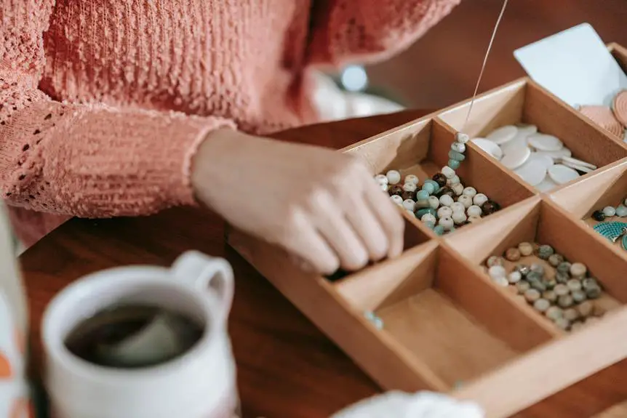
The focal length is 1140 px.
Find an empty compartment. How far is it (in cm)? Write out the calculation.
Pixel: (444, 315)
Edges: (340, 282), (532, 347)
Size in the image = √((532 − 340)² + (347 − 282)²) = 203 px
Actual size ≈ 10.1 cm
Distance = focal length × actual size / size in the image = 1140 × 10.1 / 203 = 56.7 cm
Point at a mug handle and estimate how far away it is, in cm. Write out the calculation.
Pixel: (206, 277)
Edges: (180, 255), (232, 298)
Size in the image = √((232 − 180)² + (298 − 255)²) = 67 px
Actual size ≈ 2.8 cm
Distance = focal length × actual size / size in the image = 1140 × 2.8 / 67 = 47.6 cm
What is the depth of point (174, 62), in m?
0.689
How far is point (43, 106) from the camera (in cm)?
60.4
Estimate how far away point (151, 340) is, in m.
0.454
